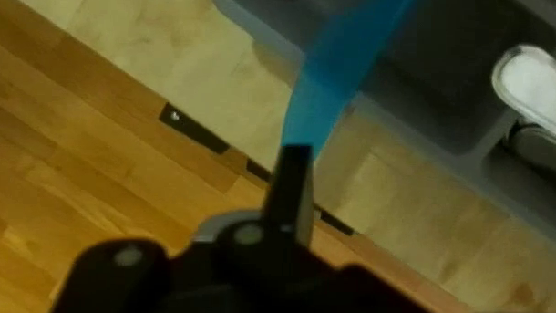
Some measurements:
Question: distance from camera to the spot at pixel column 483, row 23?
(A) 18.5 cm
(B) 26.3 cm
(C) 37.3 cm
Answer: B

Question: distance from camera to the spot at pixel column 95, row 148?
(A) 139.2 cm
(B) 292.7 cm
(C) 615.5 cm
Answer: A

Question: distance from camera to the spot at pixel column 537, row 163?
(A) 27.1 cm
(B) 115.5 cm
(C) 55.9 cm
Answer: A

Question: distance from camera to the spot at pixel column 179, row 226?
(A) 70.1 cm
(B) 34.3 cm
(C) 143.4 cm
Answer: C

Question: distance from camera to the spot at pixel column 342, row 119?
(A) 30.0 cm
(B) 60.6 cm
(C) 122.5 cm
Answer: A

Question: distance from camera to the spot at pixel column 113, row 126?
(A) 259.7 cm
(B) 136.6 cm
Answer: B

